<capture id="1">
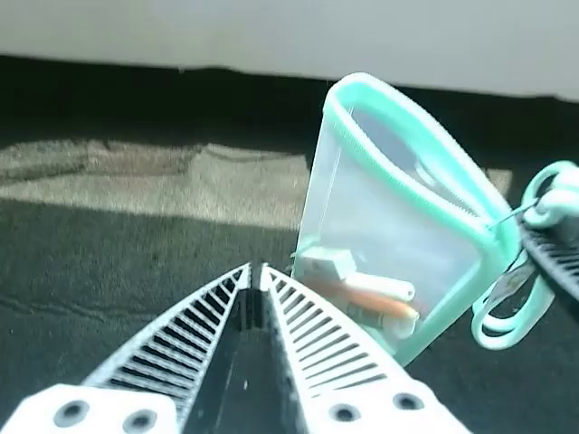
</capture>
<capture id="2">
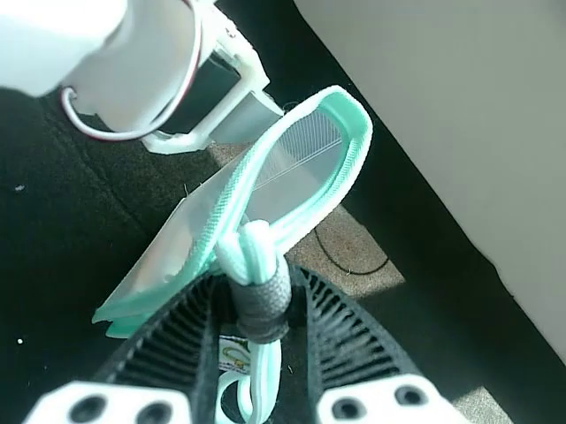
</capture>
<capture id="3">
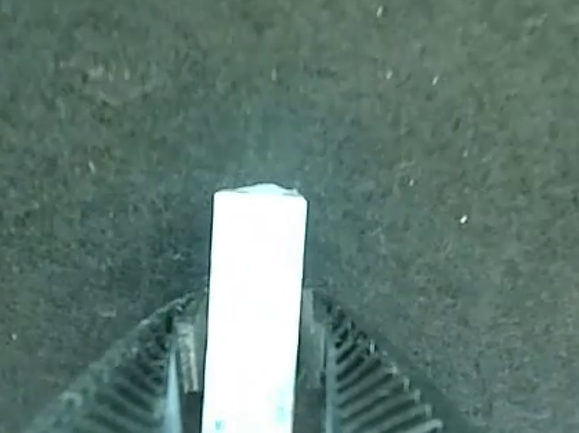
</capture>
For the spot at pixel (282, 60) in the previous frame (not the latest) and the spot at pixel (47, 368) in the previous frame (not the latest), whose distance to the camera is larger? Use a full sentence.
Of the spot at pixel (282, 60) in the previous frame (not the latest) and the spot at pixel (47, 368) in the previous frame (not the latest), the one sitting further away is the spot at pixel (282, 60) in the previous frame (not the latest).
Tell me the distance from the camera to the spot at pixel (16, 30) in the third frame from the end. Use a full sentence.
The depth of the spot at pixel (16, 30) in the third frame from the end is 18 in.
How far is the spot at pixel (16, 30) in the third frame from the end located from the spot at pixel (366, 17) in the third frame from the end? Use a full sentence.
Going straight from the spot at pixel (16, 30) in the third frame from the end to the spot at pixel (366, 17) in the third frame from the end covers 15 in.
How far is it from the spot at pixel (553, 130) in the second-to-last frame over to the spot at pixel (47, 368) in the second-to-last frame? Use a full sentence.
The 3D distance between the spot at pixel (553, 130) in the second-to-last frame and the spot at pixel (47, 368) in the second-to-last frame comes to 17 in.
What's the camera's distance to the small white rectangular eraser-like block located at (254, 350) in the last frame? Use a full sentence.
Measured from the camera, the small white rectangular eraser-like block located at (254, 350) in the last frame is 5 in away.
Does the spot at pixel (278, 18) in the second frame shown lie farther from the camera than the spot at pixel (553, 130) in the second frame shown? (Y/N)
Y
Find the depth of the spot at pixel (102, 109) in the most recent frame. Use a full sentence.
Along the camera's viewing axis, the spot at pixel (102, 109) in the most recent frame is 5 in out.
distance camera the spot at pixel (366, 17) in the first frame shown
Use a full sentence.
The estimated depth of the spot at pixel (366, 17) in the first frame shown from the camera is 16 in.
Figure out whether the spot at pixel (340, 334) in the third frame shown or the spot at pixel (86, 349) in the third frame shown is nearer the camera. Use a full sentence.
Looking at the spot at pixel (86, 349) in the third frame shown and the spot at pixel (340, 334) in the third frame shown, what sits nearer the lens is the spot at pixel (340, 334) in the third frame shown.
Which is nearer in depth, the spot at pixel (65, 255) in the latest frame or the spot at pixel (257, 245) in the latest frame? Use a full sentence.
Of the two, the spot at pixel (65, 255) in the latest frame and the spot at pixel (257, 245) in the latest frame, the one nearest the camera is the spot at pixel (257, 245) in the latest frame.
